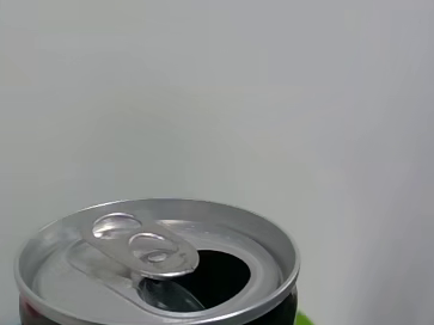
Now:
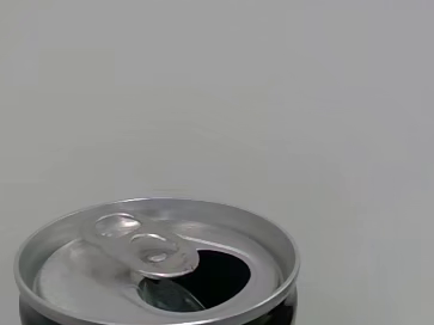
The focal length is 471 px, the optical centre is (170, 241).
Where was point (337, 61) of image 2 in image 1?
[199, 68]
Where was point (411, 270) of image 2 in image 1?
[231, 194]
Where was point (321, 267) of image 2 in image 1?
[182, 171]
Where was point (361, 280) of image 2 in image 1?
[203, 188]
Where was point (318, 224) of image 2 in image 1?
[183, 147]
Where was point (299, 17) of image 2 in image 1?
[184, 43]
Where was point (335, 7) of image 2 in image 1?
[201, 43]
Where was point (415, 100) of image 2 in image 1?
[237, 99]
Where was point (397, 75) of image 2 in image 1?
[228, 84]
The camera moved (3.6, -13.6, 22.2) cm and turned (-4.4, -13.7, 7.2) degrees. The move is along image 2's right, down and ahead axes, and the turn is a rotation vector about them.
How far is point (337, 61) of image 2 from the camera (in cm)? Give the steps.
In image 1: (199, 68)
Lens distortion: small
With the camera's turn undone = (199, 68) rotated by (4.4, 13.7, -7.2) degrees = (292, 8)
Parallax in y = 8 - 61 = -53 px
Pixels from centre = 8 - 241 = -233 px
Depth = (focal length × move down - pixels from centre × move ahead) / parallax = (471 × (-13.6) - (-233) × 22.2) / (-53) = (-6405.6 - (-5172.6)) / (-53) = -1233 / (-53) = 23.3 cm
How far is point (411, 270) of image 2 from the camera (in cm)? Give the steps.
In image 1: (231, 194)
Lens distortion: small
With the camera's turn undone = (231, 194) rotated by (4.4, 13.7, -7.2) degrees = (343, 138)
Parallax in y = 138 - 270 = -132 px
Pixels from centre = 138 - 241 = -103 px
Depth = (focal length × move down - pixels from centre × move ahead) / parallax = (471 × (-13.6) - (-103) × 22.2) / (-132) = (-6405.6 - (-2286.6)) / (-132) = -4119 / (-132) = 31.2 cm
